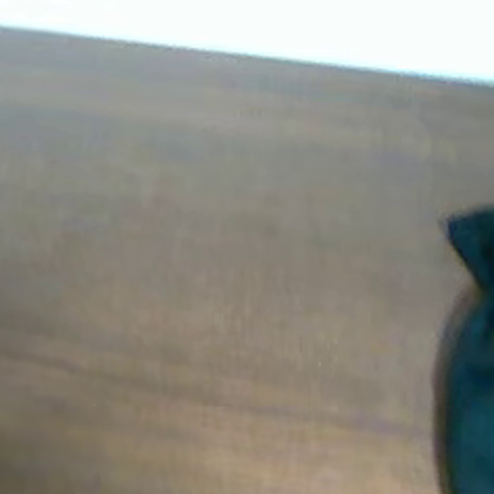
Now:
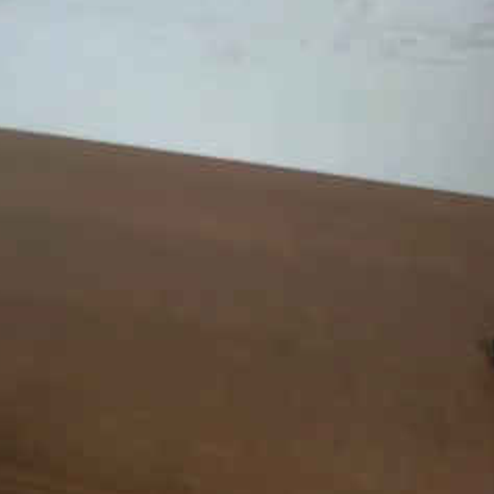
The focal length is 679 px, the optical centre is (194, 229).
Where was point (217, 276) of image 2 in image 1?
[208, 167]
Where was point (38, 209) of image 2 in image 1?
[42, 109]
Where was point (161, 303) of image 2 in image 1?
[159, 194]
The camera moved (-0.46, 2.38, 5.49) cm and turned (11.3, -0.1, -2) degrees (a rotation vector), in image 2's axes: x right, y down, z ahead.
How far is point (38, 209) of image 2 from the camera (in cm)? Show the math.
Same point in image 1: (42, 109)
Lens distortion: small
Corrected for the turn = (42, 109) rotated by (-11.3, 0.1, 2) degrees = (48, 239)
Shift in y = 239 - 209 = 30 px
Pixels from centre = 239 - 229 = 10 px
Depth = (focal length * move down - pixels from centre * move ahead) / shift = (679 * 2.38 - 10 * 5.49) / 30 = (1616.02 - 54.9) / 30 = 1561.12 / 30 = 52.0 cm
